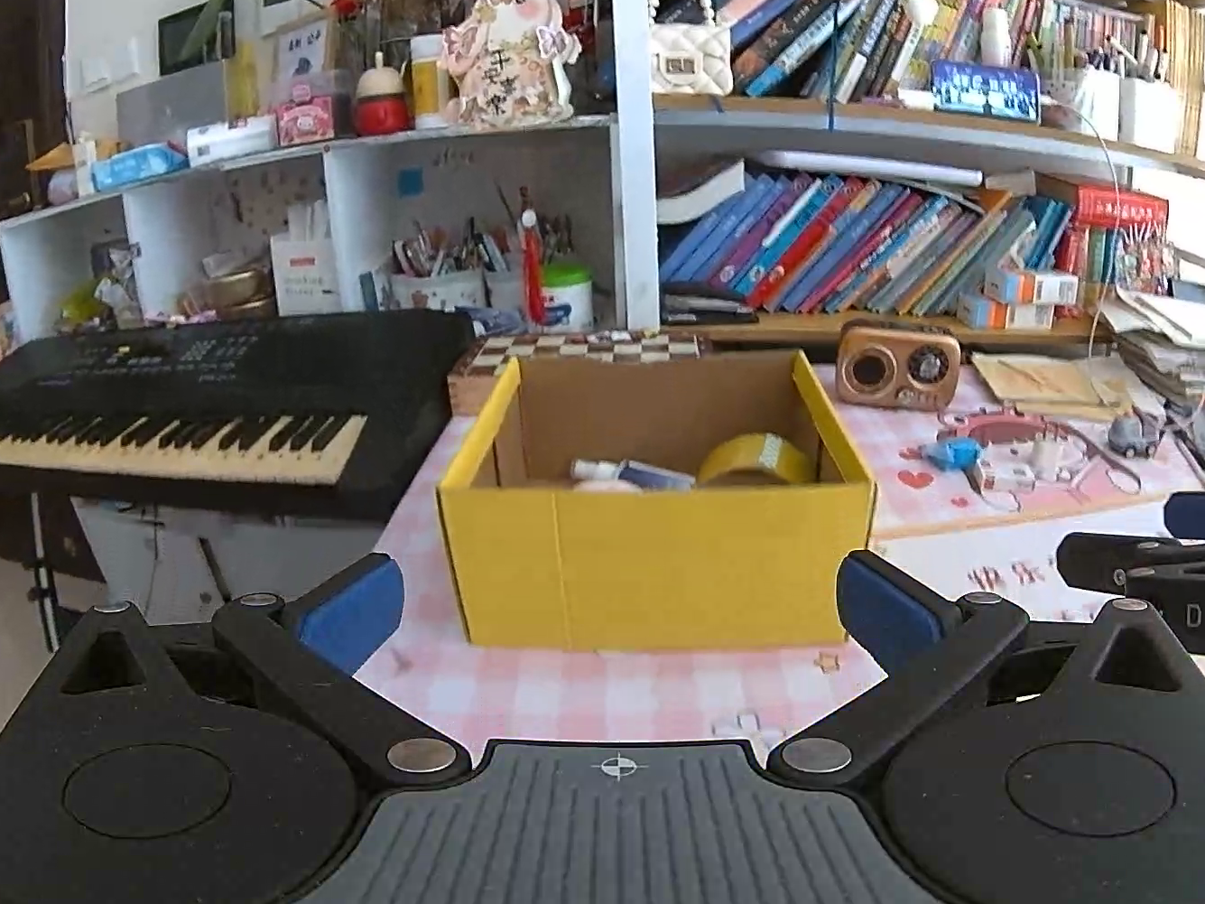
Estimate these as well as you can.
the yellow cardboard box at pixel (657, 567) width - 9 inches
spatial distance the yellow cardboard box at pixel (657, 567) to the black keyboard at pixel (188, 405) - 25 inches
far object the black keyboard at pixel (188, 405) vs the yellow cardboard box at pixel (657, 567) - The black keyboard
